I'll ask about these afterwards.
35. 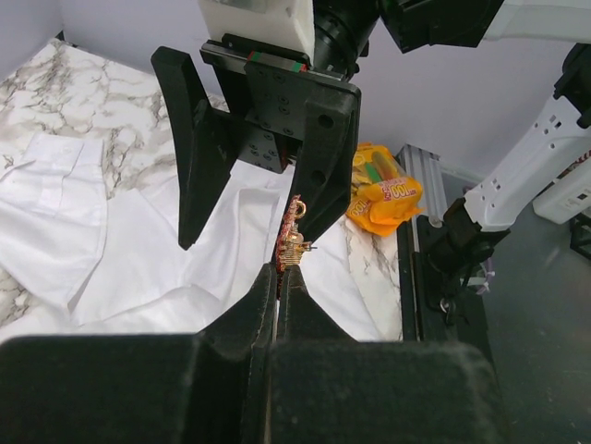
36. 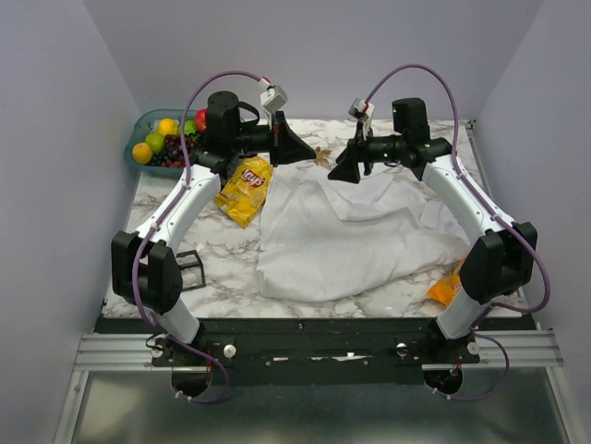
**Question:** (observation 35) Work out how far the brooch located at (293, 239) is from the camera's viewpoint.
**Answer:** about 150 mm

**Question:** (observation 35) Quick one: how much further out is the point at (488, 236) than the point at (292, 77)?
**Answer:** about 354 mm

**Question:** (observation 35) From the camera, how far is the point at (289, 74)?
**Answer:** about 174 mm

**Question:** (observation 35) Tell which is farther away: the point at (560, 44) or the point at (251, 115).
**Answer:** the point at (560, 44)

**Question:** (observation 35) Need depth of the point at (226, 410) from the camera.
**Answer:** about 52 mm

